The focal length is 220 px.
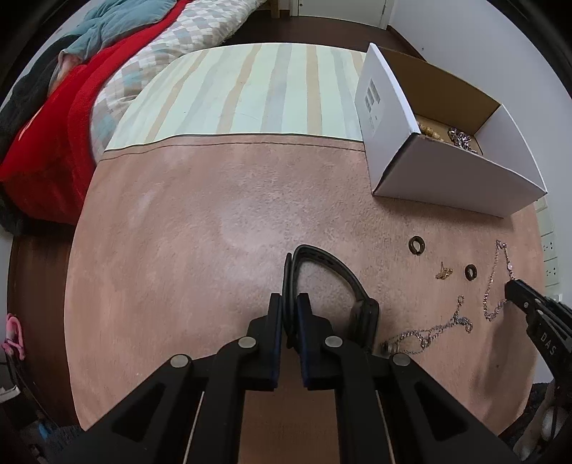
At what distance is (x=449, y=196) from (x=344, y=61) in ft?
0.73

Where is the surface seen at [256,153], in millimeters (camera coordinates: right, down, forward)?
(-25, -70, 162)

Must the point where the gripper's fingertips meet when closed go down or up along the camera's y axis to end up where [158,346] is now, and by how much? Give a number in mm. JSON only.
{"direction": "down", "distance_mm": 38}

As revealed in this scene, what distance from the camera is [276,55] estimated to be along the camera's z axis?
211mm

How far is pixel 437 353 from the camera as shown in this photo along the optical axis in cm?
11.9

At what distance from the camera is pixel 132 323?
12.4 centimetres

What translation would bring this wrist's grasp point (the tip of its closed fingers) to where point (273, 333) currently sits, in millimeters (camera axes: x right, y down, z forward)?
(-6, 4, -43)

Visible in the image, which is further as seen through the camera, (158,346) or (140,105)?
(140,105)

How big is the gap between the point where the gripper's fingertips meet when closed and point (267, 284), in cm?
1.6

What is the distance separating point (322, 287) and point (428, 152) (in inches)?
4.07

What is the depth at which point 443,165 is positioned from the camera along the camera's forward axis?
0.337ft

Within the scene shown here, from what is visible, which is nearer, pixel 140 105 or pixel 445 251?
pixel 445 251

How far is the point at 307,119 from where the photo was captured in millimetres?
173

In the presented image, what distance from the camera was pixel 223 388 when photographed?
0.05 m

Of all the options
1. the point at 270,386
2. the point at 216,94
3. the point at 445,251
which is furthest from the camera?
the point at 216,94

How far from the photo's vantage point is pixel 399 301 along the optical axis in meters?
0.13

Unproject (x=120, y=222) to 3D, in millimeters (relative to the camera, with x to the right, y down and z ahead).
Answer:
(-141, -16, 145)

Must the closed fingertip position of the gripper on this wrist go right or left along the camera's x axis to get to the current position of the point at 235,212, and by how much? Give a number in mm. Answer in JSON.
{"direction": "left", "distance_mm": 36}

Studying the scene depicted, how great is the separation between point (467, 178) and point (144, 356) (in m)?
0.26

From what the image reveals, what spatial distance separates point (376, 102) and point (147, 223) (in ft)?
0.64

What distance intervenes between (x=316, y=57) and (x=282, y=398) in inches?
14.10

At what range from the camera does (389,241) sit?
0.468 feet

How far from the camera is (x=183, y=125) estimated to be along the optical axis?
17.2cm

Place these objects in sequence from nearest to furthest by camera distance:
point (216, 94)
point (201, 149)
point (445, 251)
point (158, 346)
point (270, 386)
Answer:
point (270, 386)
point (158, 346)
point (445, 251)
point (201, 149)
point (216, 94)

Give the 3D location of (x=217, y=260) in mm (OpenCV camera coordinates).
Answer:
(-46, 12, 138)

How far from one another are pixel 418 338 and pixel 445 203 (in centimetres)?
11.1

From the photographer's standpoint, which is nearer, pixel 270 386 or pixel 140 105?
pixel 270 386
